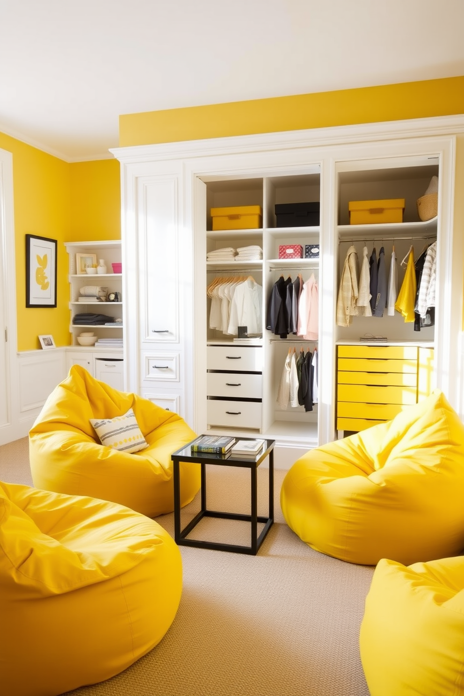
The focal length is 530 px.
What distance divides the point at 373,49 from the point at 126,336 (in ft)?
9.27

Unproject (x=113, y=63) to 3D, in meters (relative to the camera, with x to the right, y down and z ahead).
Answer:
(-0.80, -1.93, 3.56)

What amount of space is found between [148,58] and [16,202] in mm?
2184

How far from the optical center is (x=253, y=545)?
270cm

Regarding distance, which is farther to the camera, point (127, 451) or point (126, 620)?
point (127, 451)

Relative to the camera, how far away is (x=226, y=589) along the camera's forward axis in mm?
2379

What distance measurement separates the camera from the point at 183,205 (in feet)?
14.3

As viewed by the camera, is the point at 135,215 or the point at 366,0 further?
the point at 135,215

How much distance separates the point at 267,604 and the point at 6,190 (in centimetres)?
423

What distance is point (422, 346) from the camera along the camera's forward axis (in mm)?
4156

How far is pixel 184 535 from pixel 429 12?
3224 mm

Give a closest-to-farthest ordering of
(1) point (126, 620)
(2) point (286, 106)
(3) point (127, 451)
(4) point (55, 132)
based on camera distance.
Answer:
1. (1) point (126, 620)
2. (3) point (127, 451)
3. (2) point (286, 106)
4. (4) point (55, 132)

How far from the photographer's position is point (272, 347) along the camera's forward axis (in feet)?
16.1

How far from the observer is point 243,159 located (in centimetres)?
418

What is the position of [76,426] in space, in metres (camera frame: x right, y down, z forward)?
(-0.99, 0.50, 3.33)

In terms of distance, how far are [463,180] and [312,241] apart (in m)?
1.54

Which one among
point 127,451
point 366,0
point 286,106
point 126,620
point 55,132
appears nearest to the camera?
point 126,620

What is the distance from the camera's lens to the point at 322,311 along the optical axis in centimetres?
415

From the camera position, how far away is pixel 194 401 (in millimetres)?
4438

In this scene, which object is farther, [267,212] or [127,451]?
[267,212]

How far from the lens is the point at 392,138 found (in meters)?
3.87

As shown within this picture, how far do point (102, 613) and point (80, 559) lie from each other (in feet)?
0.65

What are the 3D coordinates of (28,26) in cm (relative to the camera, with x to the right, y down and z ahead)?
(-119, -189, 309)
